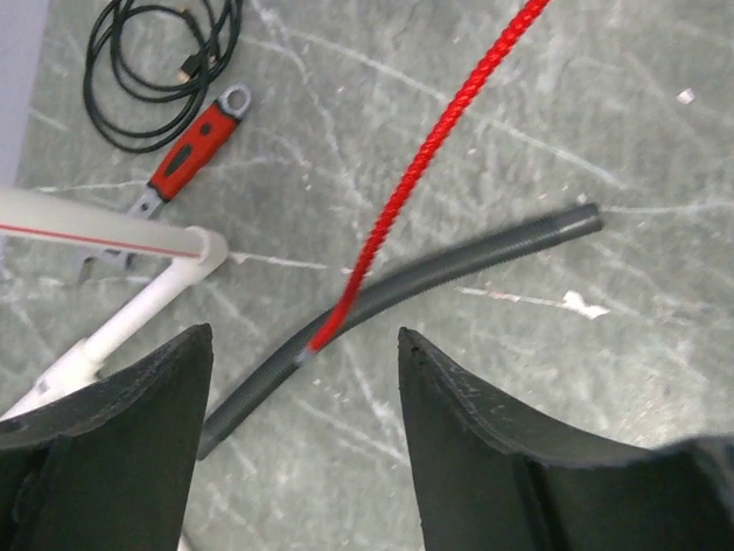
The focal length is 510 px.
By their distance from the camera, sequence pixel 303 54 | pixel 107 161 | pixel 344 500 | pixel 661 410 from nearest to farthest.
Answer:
pixel 661 410
pixel 344 500
pixel 303 54
pixel 107 161

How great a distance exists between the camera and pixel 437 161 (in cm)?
43.6

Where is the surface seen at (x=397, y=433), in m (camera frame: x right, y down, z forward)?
(0.025, 0.133, 0.426)

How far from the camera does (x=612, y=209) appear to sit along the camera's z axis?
1.336ft

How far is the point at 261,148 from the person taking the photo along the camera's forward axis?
46.9 centimetres

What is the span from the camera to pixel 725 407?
38.3 cm

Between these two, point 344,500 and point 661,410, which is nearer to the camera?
point 661,410

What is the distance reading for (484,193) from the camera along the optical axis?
42.7cm

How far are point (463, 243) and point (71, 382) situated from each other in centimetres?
38.5

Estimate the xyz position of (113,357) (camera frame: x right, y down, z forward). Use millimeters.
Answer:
(-255, 83, 485)

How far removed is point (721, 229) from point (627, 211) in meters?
0.064

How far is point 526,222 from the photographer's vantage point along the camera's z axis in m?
0.418

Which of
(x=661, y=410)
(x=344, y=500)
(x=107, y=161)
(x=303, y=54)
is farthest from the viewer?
(x=107, y=161)

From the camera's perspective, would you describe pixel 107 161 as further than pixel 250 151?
Yes

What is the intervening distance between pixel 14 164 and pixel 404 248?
44.3cm

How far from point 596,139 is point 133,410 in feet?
1.372

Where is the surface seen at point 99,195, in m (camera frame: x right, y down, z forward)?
(-0.278, -0.083, 0.502)

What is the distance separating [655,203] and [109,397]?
16.50 inches

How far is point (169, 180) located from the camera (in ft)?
1.541

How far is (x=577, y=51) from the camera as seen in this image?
421mm

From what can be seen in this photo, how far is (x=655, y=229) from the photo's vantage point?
1.314 feet

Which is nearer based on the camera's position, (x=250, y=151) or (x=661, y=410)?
(x=661, y=410)

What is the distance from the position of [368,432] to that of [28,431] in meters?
0.381
